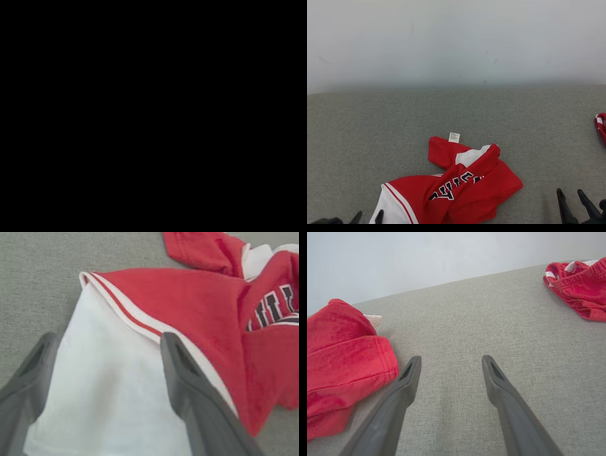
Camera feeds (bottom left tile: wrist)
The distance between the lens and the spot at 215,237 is 11 inches.
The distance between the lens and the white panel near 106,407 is 6 inches.
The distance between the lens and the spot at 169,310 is 7 inches.
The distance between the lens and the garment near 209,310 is 7 inches.
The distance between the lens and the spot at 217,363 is 6 inches.
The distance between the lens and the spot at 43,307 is 7 inches.
